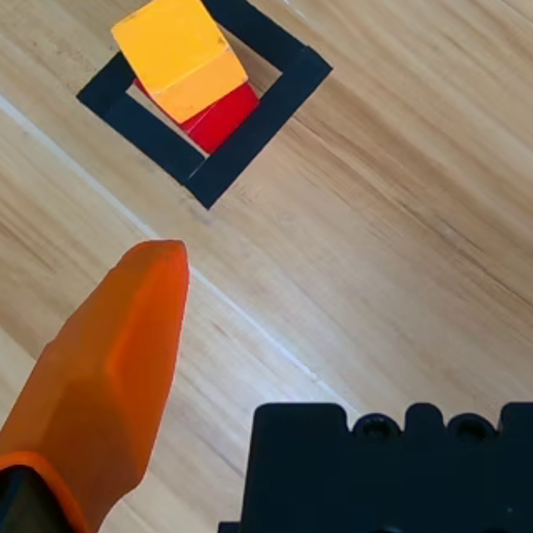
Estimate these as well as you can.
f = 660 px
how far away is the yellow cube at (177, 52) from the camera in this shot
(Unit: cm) I'd estimate 27.5 cm.
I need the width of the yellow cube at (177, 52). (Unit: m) I'd say 0.040 m.
